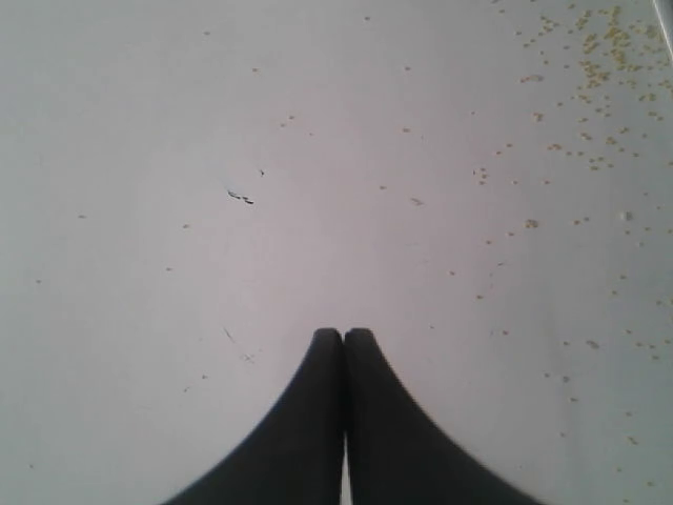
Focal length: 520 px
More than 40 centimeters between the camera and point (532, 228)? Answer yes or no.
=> No.
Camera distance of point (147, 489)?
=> 26.6 centimeters.
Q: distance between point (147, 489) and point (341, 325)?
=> 13.1 centimeters.
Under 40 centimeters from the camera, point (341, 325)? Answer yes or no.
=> Yes.
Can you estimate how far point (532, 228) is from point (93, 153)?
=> 22.2 centimeters.
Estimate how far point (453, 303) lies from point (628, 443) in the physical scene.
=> 9.8 centimeters.
